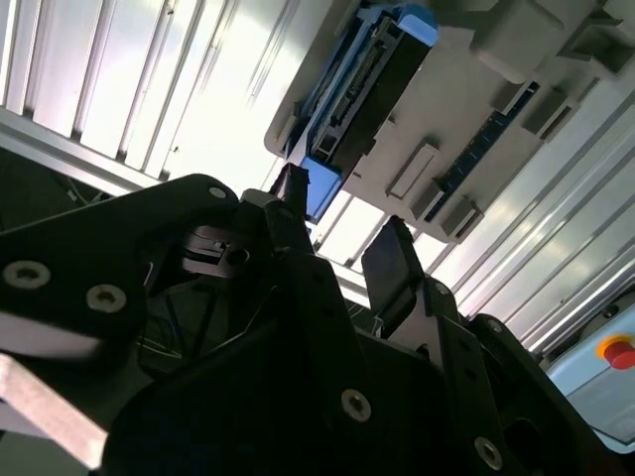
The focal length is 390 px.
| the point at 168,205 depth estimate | 0.096m |
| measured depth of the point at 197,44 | 0.303m |
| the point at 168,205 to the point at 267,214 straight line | 0.028m |
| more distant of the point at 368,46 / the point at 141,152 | the point at 141,152 |
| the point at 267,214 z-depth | 0.113m |
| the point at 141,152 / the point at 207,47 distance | 0.111m |
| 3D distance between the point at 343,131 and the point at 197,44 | 0.189m |
